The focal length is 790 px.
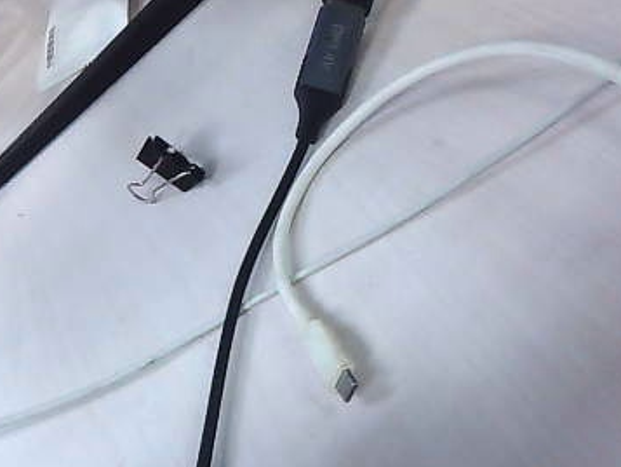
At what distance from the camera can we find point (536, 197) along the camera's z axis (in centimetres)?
25.7

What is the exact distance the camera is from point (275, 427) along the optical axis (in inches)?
10.08

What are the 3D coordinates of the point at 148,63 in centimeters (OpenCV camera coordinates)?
(-8.5, -8.8, 41.8)

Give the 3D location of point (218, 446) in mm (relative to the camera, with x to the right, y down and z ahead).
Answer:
(-31, 72, 263)

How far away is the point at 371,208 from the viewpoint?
0.946 feet

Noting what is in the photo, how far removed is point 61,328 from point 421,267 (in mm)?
165

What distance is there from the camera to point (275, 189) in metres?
0.319

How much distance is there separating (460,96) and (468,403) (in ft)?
0.392

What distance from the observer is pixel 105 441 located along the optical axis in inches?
11.37

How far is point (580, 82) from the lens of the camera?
274 millimetres

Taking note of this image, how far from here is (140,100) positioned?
403mm

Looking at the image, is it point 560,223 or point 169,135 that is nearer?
point 560,223

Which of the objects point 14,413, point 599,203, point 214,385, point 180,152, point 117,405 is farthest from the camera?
point 180,152

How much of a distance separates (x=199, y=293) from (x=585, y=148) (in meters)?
0.147

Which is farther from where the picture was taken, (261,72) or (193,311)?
(261,72)

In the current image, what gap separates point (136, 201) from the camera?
1.181ft

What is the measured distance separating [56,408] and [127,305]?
5.0cm

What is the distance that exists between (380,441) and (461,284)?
0.056 meters

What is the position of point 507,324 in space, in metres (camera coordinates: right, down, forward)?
(0.058, 0.027, 0.237)

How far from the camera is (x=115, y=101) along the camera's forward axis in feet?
1.358

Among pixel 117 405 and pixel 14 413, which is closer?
pixel 117 405

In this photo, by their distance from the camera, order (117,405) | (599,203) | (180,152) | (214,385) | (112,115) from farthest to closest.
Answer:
(112,115)
(180,152)
(117,405)
(214,385)
(599,203)

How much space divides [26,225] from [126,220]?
7.1cm
